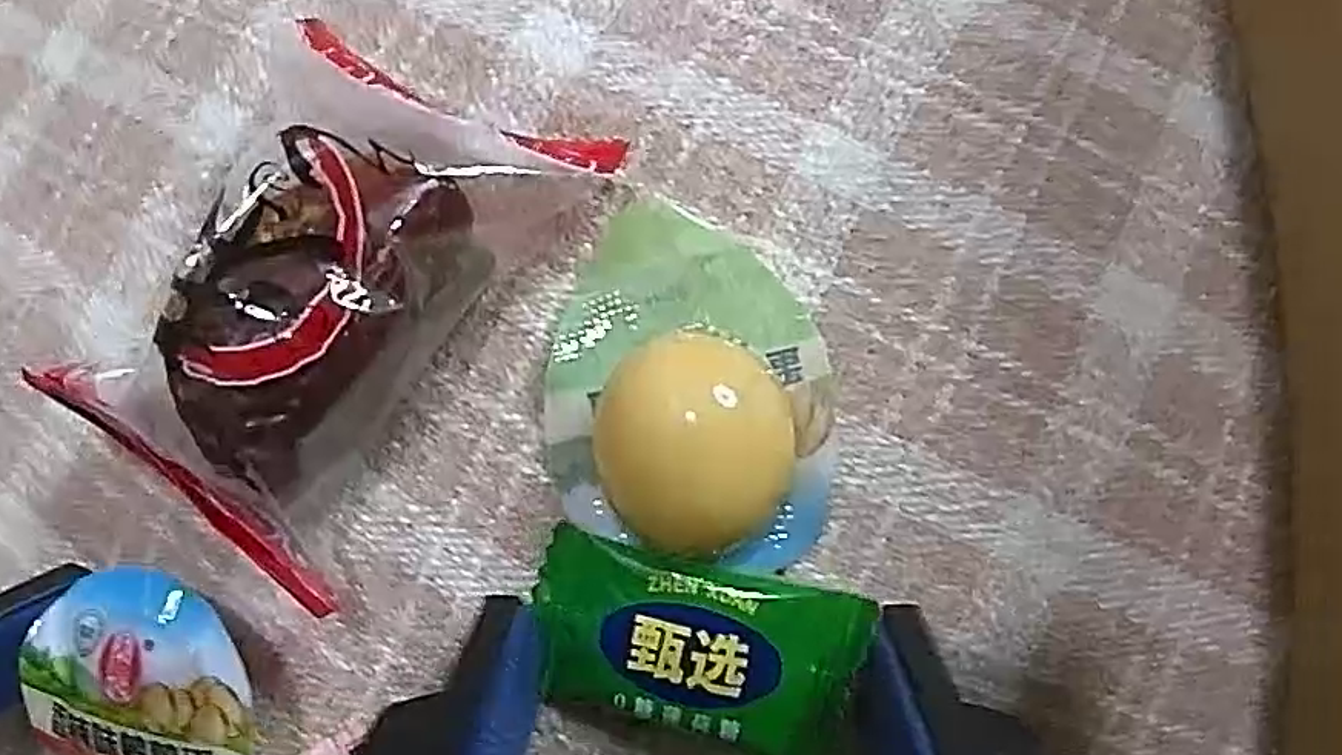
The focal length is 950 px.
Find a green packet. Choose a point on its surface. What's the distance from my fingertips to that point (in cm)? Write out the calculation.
Where the fingertips would meet: pixel (696, 647), depth ≈ 12.9 cm
Green packet: pixel (721, 654), depth ≈ 11.7 cm
Ahead = object depth − fingertip depth = 11.7 − 12.9 = -1.2 cm
Right of the fingertips ≈ 0.3 cm
Down from the fingertips ≈ -0.3 cm
Straight-line distance = √(ahead² + right² + down²) = √((-1.2)² + 0.3² + (-0.3)²) = 1.3 cm
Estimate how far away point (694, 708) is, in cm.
11.7
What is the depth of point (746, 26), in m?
0.141
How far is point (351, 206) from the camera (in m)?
0.107
